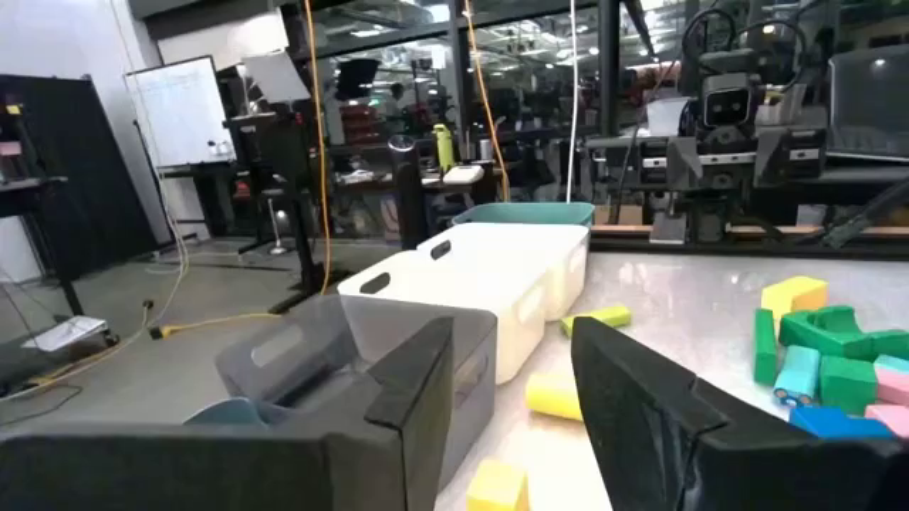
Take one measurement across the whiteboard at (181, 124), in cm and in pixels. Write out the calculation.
Actual span ≈ 82.5 cm
Edge pixels: (167, 65), (191, 163)
Span in pixels = √((191 - 167)² + (163 - 65)²) = 101 px
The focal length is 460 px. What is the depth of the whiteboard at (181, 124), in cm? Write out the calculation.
Depth = focal length × actual span / span in pixels = 460 × 82.5 / 101 = 375.7 cm
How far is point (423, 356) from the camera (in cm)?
8.2
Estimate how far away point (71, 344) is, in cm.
251.3
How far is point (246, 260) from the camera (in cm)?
406.2
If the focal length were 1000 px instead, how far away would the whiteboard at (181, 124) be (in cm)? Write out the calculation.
Depth = focal length × actual span / span in pixels = 1000 × 82.5 / 101 = 816.8 cm
